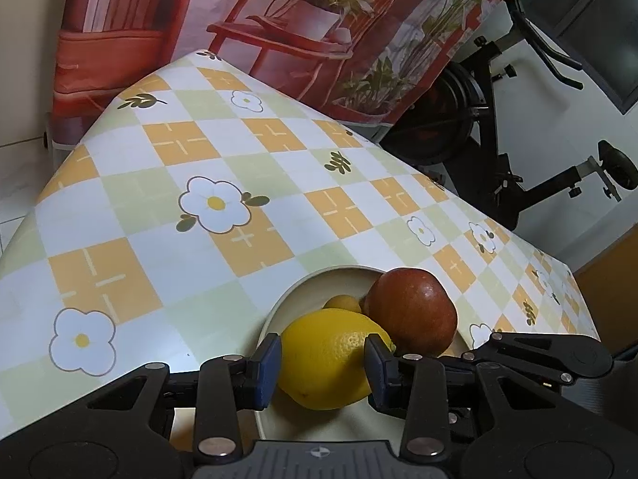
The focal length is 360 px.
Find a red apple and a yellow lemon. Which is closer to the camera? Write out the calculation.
Red apple: at (412, 312), depth ≈ 21.7 cm
Yellow lemon: at (329, 360), depth ≈ 15.9 cm
Depths: 15.9 < 21.7
Answer: yellow lemon
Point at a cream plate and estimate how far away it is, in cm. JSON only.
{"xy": [329, 275], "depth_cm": 23.7}
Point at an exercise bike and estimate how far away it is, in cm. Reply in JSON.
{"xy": [493, 127], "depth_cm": 120.3}
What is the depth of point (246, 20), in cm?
57.6
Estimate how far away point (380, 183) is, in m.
0.406
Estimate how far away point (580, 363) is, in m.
0.164
